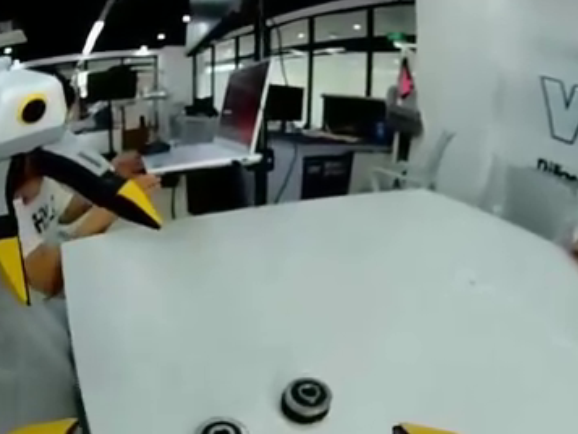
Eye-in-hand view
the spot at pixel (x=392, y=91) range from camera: 2.514 m
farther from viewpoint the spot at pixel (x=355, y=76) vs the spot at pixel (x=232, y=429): The spot at pixel (x=355, y=76)
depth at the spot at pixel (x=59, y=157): 0.232 m
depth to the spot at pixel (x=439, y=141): 1.953 m
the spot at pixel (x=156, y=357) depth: 0.307 m
